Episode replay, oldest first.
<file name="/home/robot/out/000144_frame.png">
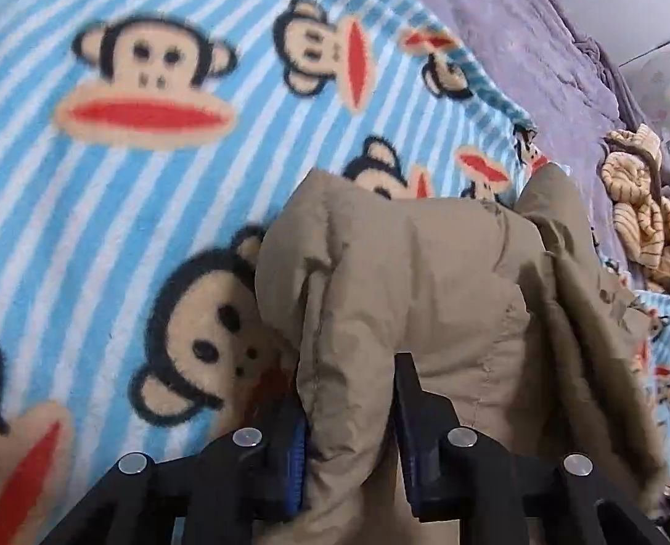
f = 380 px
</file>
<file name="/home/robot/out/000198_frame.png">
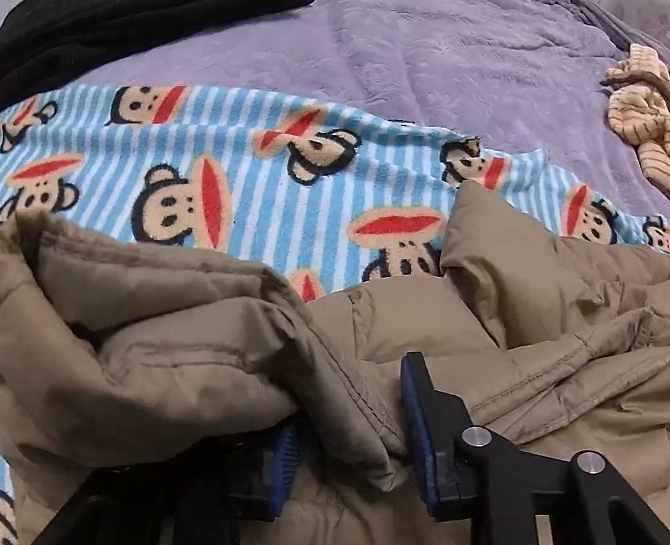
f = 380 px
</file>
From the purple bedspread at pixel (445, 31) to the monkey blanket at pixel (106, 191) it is fifty centimetres.
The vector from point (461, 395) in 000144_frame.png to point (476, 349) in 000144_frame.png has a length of two centimetres.
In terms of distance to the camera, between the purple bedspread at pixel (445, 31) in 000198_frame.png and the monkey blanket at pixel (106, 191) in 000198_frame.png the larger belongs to the purple bedspread.
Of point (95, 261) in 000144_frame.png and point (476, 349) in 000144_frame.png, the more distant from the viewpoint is point (476, 349) in 000144_frame.png.
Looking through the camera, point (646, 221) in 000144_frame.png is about forty-eight centimetres away.
